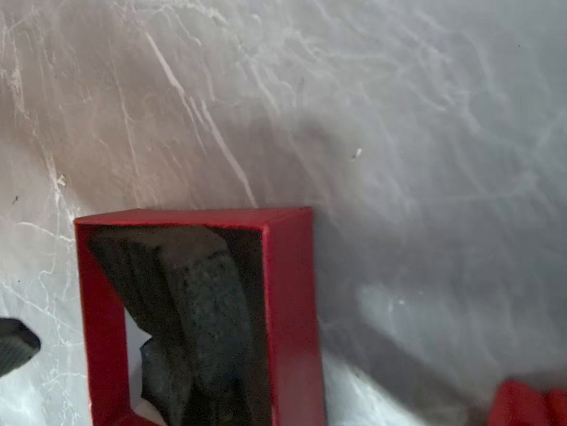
Q: Is the separation between pixel 83,398 and the camera under 8.5 centimetres? Write 1 for yes and 0 for no.
A: 0
Q: Pixel 56,331 is how far from the camera (cm)? A rough figure will do.
A: Close to 19 centimetres.
Q: Where along the depth axis is the box at 291,313, counting from the camera (cm)? A rough figure will do.
A: That's 10 centimetres.
Q: Check whether the distance from the camera to pixel 261,90 is below 20 centimetres. Write 1 for yes and 0 for no.
A: 1
Q: Guess how far pixel 140,377 is from the lens. I need it in cm. A rough figure will do.
A: 14 centimetres or so.
Q: Can you tell me which is farther away, pixel 65,175 or pixel 508,419?
A: Pixel 65,175, it's more distant.
Q: Camera-to-pixel 27,250 range (cm)? A rough figure will do.
A: Roughly 20 centimetres from the viewpoint.
